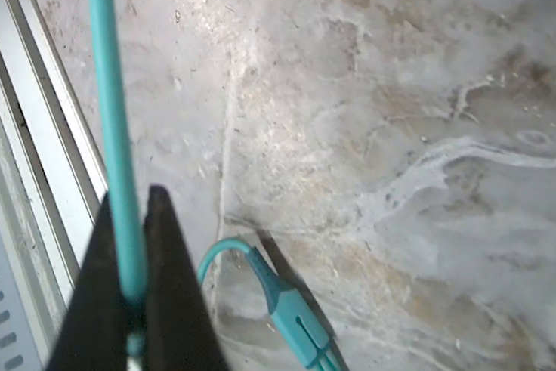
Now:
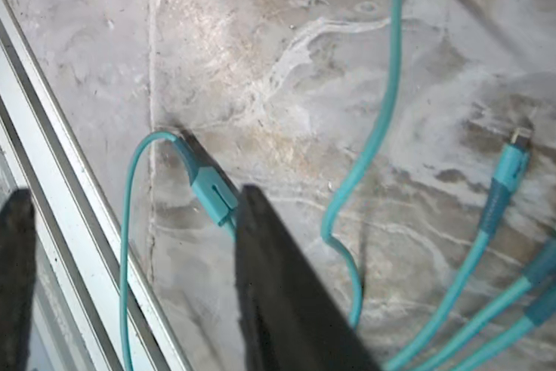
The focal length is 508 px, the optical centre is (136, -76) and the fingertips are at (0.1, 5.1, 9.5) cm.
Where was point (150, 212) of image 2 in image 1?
[212, 317]
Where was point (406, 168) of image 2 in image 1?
out of view
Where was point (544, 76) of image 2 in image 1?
out of view
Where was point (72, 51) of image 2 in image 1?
[124, 103]
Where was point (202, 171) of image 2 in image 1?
[284, 295]
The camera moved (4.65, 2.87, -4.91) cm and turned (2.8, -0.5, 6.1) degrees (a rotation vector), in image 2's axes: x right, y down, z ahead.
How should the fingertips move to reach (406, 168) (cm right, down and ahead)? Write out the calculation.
Match in image 1: out of view, so can't triangulate
Estimated depth ~ 20.7 cm
Right of the camera ~ 11.0 cm
Down from the camera ~ 9.3 cm
From the fingertips = (right, down, depth) - fingertips = (11.0, 9.3, 20.7) - (0.1, 5.1, 9.5) = (10.9, 4.2, 11.2) cm
Is that point where the fingertips would close? no
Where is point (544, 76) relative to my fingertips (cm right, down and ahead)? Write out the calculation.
Match in image 1: out of view, so can't triangulate
Estimated depth ~ 18.5 cm
Right of the camera ~ 14.9 cm
Down from the camera ~ 5.2 cm
From the fingertips = (right, down, depth) - fingertips = (14.9, 5.2, 18.5) - (0.1, 5.1, 9.5) = (14.8, 0.1, 9.0) cm
Is that point where the fingertips would close? no
